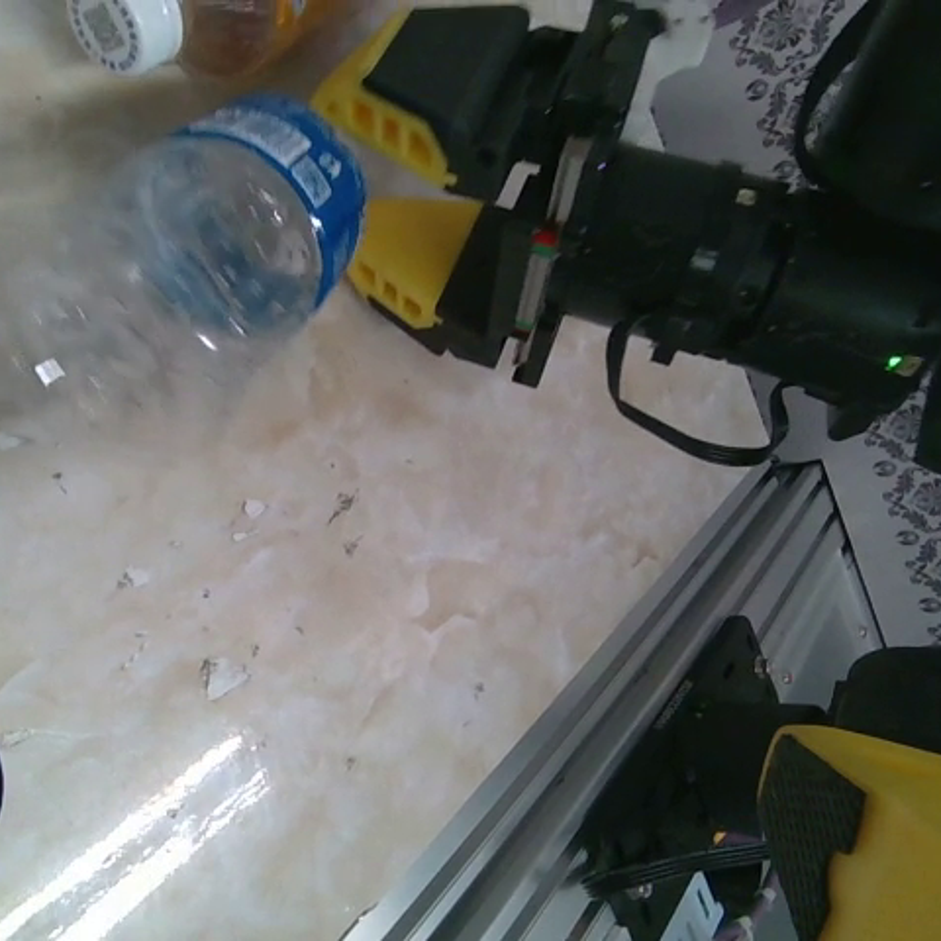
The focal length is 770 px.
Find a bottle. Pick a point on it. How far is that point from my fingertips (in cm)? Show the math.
Where the fingertips would meet: pixel (379, 758), depth: about 9.4 cm
Bottle: pixel (218, 236), depth: about 22.3 cm
Forward = object depth - fingertip depth = 22.3 - 9.4 = 12.9 cm
Right of the fingertips: about -4.6 cm
Down from the fingertips: about -10.4 cm
Distance = sqrt(forward^2 + right^2 + down^2) = sqrt(12.9^2 + (-4.6)^2 + (-10.4)^2) = 17.2 cm
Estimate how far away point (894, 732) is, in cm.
31.5
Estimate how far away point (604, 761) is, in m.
0.368
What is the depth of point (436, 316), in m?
0.273
